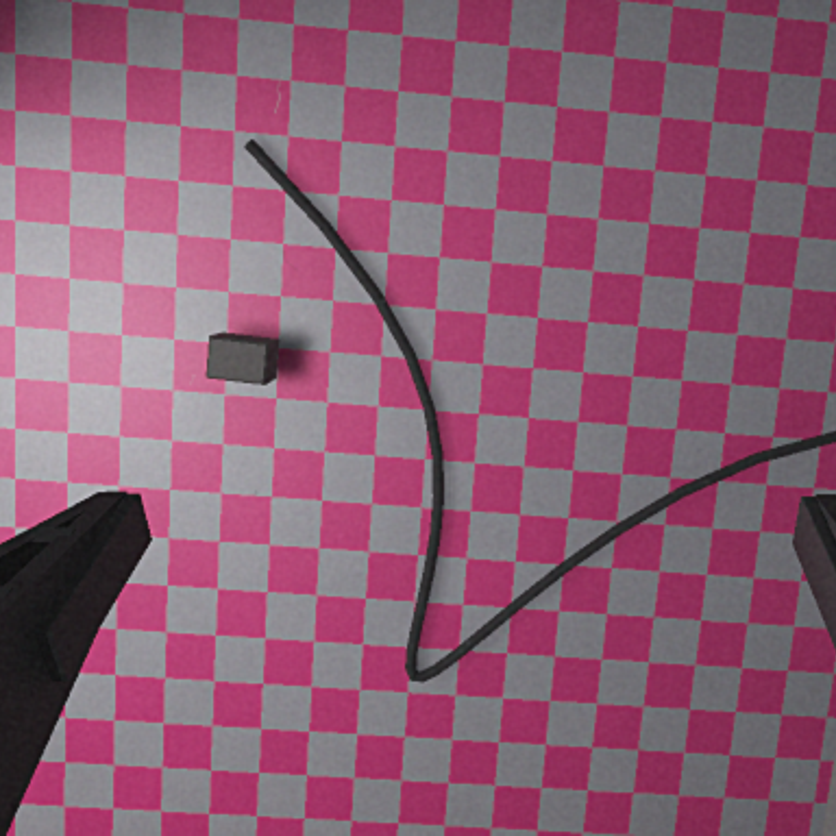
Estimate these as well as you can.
(1) Left/right offset of the block located at 242,358 with respect to the end effector? Report lengths in mm.
Solution: left by 119 millimeters
(2) How far forward of the tool tip is the block located at 242,358, along the tool axis? Report lengths in mm.
Solution: 248 millimeters
(3) Is the robot's tool lined up with the point at 419,201, allowing 40 millimeters of error? (yes/no)
Solution: no
(4) How far is it, along the gripper's heading, from the fingertips to the point at 784,284? Report lengths in mm.
Solution: 302 millimeters
(5) fingers to the point at 384,399 how far
Report lengths in mm.
Solution: 302 millimeters
(6) Could you work out how far sideways the hand needs to shift to line up with the point at 784,284? Report lengths in mm.
Solution: right by 134 millimeters
(7) How far must the jaws travel forward to reach the level of the point at 419,201? Report lengths in mm.
Solution: 303 millimeters
